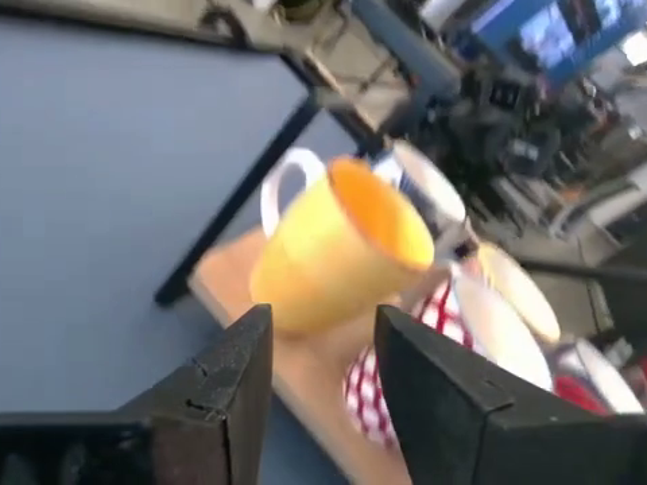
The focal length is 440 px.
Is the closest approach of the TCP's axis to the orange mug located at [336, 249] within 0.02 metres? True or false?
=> false
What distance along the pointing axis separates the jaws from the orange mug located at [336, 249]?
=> around 0.122 metres
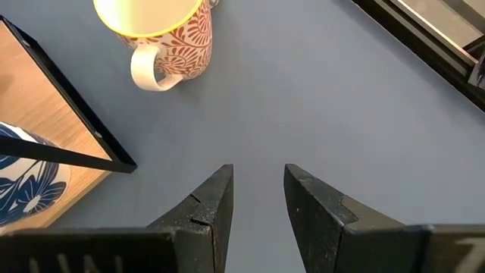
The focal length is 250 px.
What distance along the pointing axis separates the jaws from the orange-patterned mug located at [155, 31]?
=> around 0.100 metres
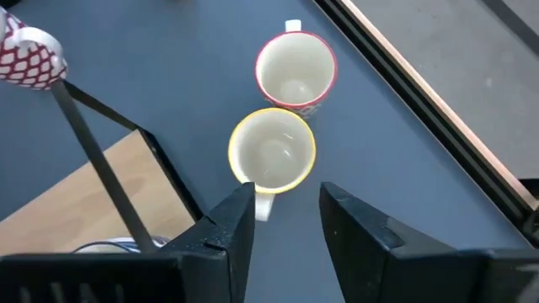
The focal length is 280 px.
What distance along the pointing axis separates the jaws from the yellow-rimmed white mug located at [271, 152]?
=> around 0.243 metres
